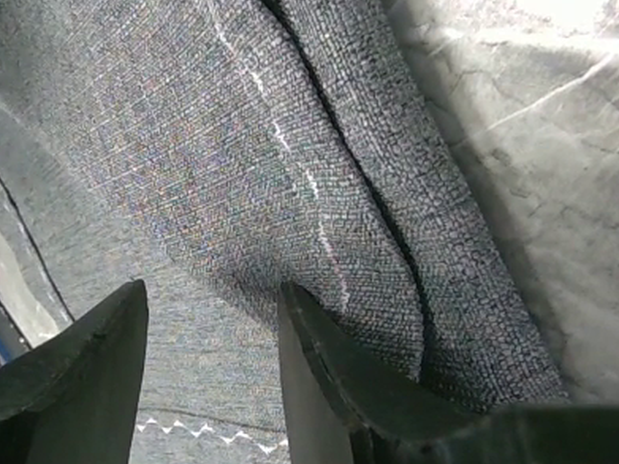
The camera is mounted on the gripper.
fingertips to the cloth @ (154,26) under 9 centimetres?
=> Yes
